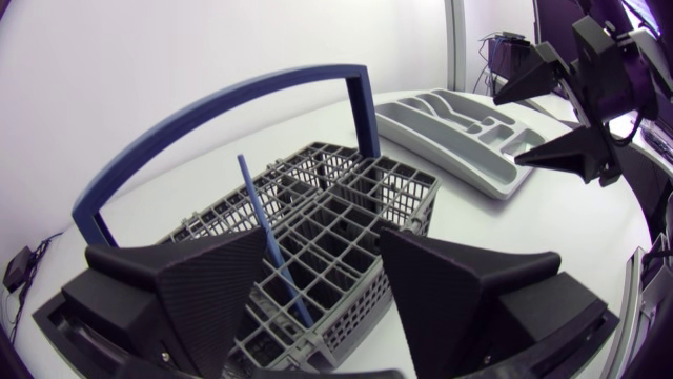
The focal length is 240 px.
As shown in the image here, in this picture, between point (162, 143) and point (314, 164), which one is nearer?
point (162, 143)

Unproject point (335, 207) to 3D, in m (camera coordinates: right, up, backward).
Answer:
(0.007, -0.027, -0.179)

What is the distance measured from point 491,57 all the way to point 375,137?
4.231ft

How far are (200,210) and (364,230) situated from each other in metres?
0.354

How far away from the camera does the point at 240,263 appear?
0.253 feet

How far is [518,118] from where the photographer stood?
0.522 m

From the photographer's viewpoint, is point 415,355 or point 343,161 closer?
point 415,355

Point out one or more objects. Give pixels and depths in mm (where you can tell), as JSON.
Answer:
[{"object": "thin blue rod", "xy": [277, 258], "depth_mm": 134}, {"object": "grey mesh cutlery basket", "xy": [352, 195]}]

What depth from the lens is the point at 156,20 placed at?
39.0 centimetres

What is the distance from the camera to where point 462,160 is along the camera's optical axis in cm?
32.3

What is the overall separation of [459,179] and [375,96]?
20.19 inches

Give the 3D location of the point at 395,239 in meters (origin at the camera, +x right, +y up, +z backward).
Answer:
(0.026, -0.026, -0.086)

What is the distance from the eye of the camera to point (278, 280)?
12.9cm

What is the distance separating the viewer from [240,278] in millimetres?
76

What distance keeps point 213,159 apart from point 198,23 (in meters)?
0.364

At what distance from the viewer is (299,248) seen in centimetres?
14.7

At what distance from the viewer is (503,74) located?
3.002 ft

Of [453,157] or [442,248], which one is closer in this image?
[442,248]
